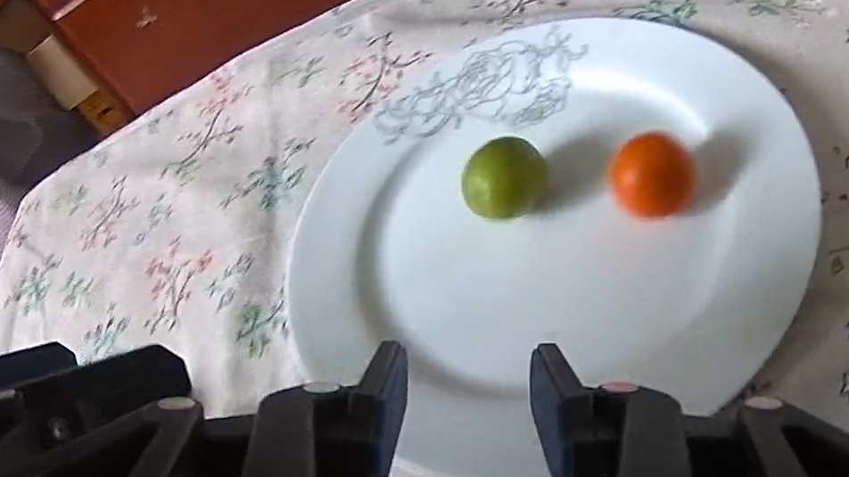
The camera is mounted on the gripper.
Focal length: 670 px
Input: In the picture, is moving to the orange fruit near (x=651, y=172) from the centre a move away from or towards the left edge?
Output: away from
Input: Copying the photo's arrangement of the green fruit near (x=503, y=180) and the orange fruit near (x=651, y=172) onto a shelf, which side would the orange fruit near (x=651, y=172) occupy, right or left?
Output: right
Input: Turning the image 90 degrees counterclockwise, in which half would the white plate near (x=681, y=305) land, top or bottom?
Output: top
